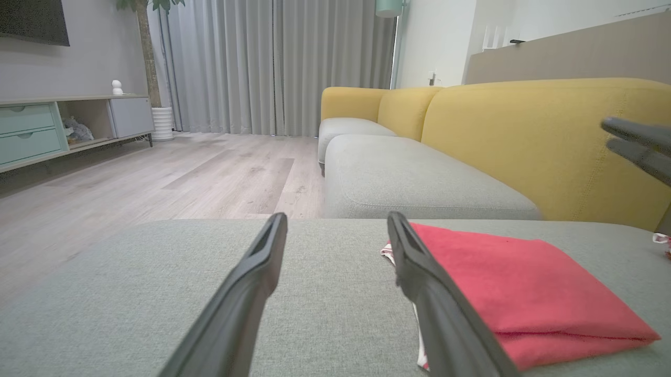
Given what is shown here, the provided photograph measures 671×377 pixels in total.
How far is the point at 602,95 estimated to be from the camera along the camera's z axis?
0.58 meters

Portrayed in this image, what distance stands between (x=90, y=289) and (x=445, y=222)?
50.8 centimetres

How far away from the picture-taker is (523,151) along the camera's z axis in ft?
2.58

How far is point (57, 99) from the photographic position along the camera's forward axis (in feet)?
4.96

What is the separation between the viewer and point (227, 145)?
276.7 cm

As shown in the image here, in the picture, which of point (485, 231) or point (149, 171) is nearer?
point (485, 231)

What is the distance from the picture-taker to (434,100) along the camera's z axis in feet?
4.79

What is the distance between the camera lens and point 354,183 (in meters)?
0.73

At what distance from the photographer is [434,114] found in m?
1.45

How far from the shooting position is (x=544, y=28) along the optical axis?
1.32 m

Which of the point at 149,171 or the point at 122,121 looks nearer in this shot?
the point at 149,171

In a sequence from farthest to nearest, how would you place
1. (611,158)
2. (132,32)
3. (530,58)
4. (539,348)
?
(132,32)
(530,58)
(611,158)
(539,348)

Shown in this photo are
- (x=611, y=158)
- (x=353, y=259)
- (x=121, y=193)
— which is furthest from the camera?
(x=121, y=193)

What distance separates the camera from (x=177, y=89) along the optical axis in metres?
3.27

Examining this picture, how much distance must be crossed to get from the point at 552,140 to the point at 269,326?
85.1cm

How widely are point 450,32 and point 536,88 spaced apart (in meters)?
1.38

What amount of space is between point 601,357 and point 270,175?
179.7cm

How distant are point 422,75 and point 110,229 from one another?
2.51 metres

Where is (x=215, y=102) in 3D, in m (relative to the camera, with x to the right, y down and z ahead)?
(-1.588, -1.286, 3.346)

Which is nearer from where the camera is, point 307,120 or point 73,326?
point 73,326

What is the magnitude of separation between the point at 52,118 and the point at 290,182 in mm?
1515

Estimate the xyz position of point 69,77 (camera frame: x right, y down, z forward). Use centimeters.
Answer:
(-209.0, -96.2, 188.4)

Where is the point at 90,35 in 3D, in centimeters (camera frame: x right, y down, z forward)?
(-209.0, -140.3, 204.2)
